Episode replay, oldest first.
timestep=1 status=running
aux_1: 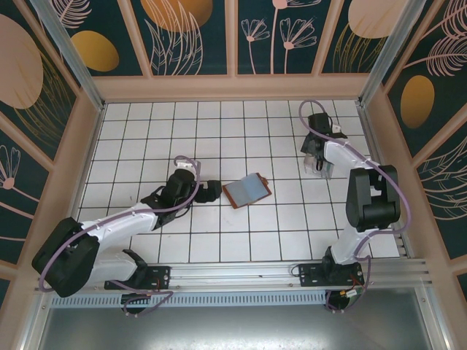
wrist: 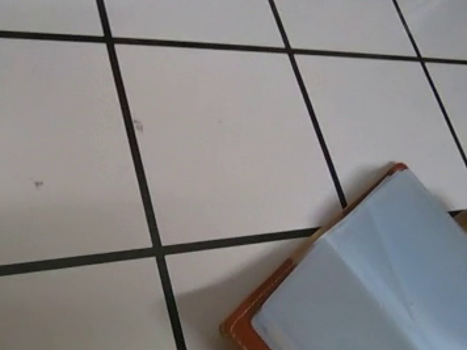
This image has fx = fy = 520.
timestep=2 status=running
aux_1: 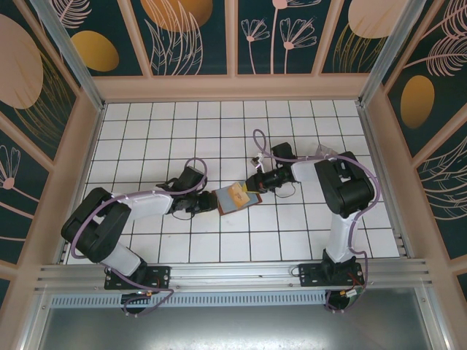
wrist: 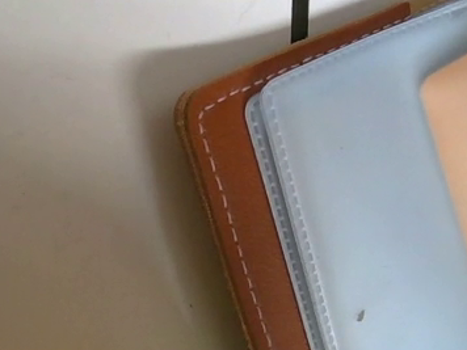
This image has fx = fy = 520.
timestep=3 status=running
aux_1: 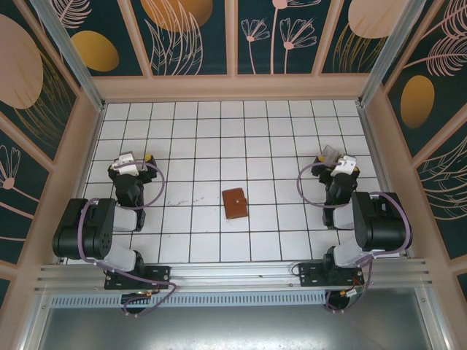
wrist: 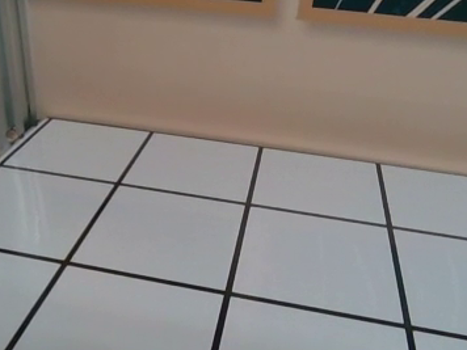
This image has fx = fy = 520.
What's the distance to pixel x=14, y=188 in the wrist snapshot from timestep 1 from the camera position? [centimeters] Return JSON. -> {"value_cm": 18.2}
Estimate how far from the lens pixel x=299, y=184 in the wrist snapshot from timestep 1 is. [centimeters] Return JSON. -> {"value_cm": 24.7}
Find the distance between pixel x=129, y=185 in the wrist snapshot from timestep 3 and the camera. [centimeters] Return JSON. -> {"value_cm": 39.1}
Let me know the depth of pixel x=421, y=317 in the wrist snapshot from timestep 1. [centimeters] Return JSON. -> {"value_cm": 23.1}
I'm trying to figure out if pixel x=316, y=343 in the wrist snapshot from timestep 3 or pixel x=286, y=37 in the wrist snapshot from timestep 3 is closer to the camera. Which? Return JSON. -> {"value": "pixel x=316, y=343 in the wrist snapshot from timestep 3"}
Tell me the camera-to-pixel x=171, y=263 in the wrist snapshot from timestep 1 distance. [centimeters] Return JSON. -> {"value_cm": 19.8}
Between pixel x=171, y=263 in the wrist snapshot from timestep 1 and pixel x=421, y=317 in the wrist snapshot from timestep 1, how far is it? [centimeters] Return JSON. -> {"value_cm": 11.4}
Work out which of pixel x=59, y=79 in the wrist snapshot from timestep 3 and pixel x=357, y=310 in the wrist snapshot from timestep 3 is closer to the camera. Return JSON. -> {"value": "pixel x=357, y=310 in the wrist snapshot from timestep 3"}
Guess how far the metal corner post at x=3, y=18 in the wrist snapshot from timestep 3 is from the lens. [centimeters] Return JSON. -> {"value_cm": 45.2}
